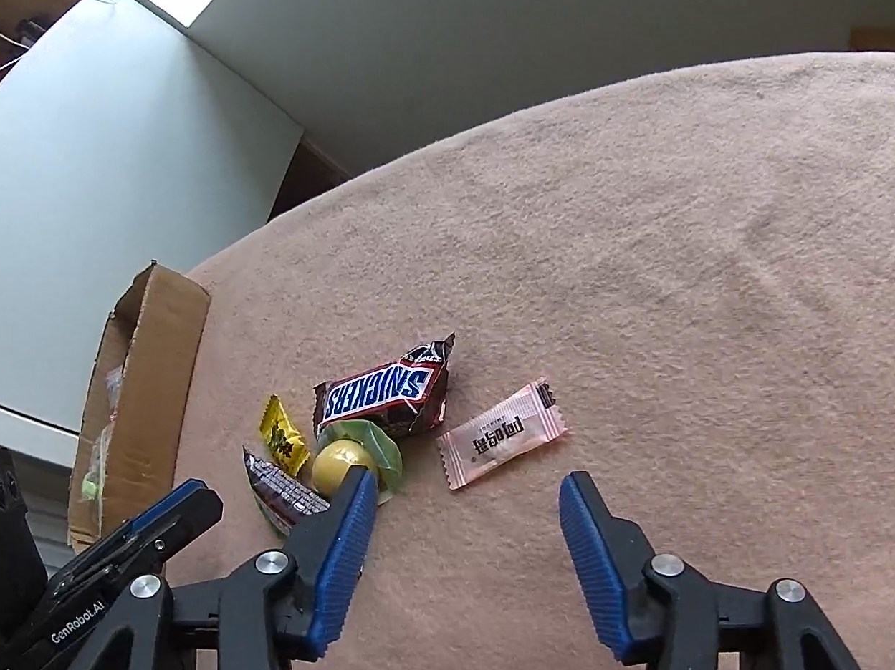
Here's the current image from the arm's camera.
From the camera's view, which side of the pink candy packet located at (529, 419) faces away from the yellow packet located at (282, 439), left or right, so a sideways reach there won't hit the yellow packet located at (282, 439)? Return JSON.
Answer: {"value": "right"}
The yellow packet located at (282, 439) is not as close as the pink candy packet located at (529, 419) to which side edge of the photo, right or left? Return JSON.
Answer: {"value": "right"}
